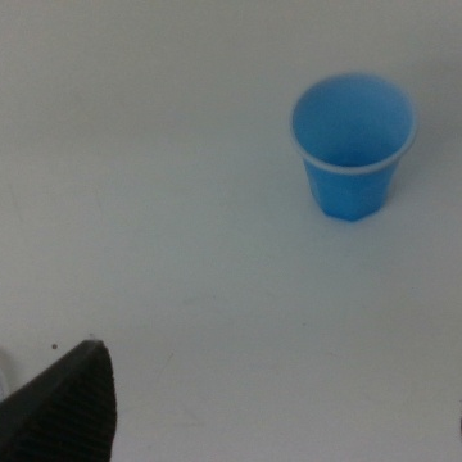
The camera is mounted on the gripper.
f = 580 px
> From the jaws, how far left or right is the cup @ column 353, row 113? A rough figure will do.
Around 5 centimetres to the right.
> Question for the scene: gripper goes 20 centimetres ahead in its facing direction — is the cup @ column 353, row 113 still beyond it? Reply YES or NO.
YES
